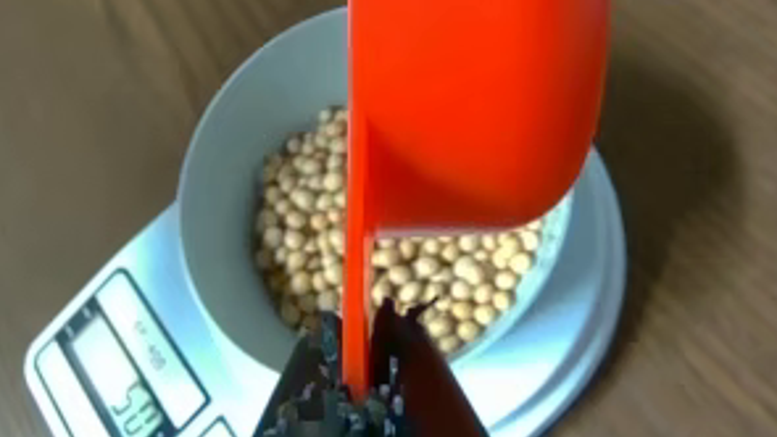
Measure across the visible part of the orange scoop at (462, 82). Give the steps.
Physical size ≈ 2.8 cm
Edges: (352, 81), (602, 85)
Size in pixels = √((602 − 352)² + (85 − 81)²) = 250 px
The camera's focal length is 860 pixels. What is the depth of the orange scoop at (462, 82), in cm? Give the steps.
Depth = focal length × physical size ÷ size in pixels = 860 × 2.8 ÷ 250 = 9.6 cm
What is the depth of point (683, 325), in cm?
28.3
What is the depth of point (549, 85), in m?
0.09
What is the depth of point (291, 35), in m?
0.28
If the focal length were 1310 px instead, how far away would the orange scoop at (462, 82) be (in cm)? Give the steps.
Depth = focal length × physical size ÷ size in pixels = 1310 × 2.8 ÷ 250 = 14.7 cm
